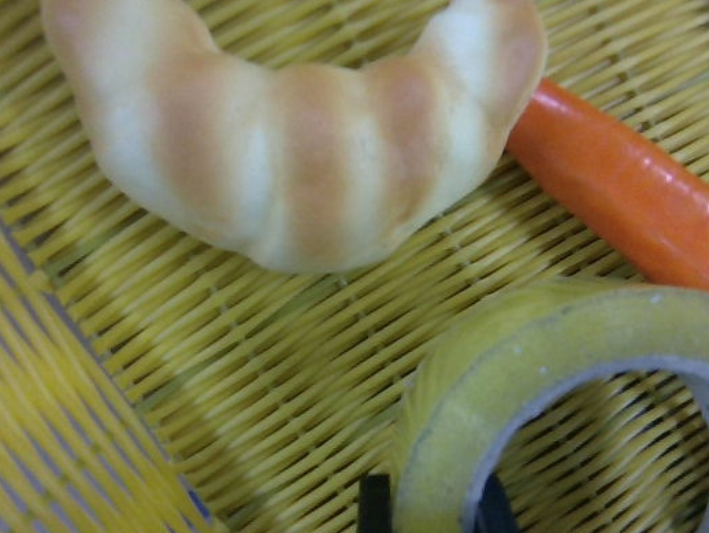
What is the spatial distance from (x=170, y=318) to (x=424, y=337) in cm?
7.5

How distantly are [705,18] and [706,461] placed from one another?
0.148 m

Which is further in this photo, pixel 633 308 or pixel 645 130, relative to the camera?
pixel 645 130

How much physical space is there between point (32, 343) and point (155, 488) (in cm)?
5.2

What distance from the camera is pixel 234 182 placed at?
143 mm

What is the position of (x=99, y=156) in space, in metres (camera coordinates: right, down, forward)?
(-0.059, -0.025, 0.151)

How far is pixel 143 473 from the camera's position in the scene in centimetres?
17.9

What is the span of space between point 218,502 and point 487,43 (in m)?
0.148

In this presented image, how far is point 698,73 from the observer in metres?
0.197

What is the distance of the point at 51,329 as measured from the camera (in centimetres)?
17.4

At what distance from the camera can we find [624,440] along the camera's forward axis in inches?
8.17

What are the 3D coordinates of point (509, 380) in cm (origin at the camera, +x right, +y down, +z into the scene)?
(3.2, 2.3, 12.9)

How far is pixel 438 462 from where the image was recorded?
0.426ft

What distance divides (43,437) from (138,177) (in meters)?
0.071

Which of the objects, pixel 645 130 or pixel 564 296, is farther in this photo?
pixel 645 130

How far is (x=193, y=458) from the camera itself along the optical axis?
7.33 inches

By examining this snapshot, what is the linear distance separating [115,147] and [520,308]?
0.098 meters

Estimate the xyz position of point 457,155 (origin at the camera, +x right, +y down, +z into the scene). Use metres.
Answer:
(0.024, -0.026, 0.150)

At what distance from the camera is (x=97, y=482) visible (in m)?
0.168

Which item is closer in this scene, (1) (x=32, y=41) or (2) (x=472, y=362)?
(2) (x=472, y=362)

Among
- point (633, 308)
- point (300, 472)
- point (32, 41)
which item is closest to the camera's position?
point (633, 308)

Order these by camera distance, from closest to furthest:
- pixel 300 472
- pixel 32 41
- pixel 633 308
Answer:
1. pixel 633 308
2. pixel 32 41
3. pixel 300 472

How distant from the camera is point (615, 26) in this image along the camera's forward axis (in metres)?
0.192
